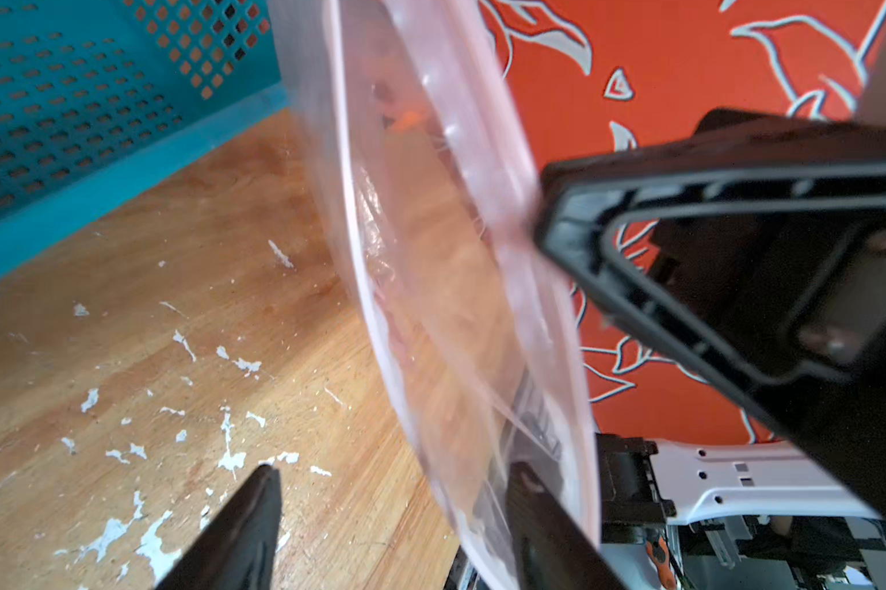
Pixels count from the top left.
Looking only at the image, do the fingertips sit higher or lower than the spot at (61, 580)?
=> Higher
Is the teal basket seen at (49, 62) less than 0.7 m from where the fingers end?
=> Yes
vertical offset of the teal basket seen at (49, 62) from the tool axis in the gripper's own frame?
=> 0.083 m up
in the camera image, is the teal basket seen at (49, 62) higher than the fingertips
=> Yes
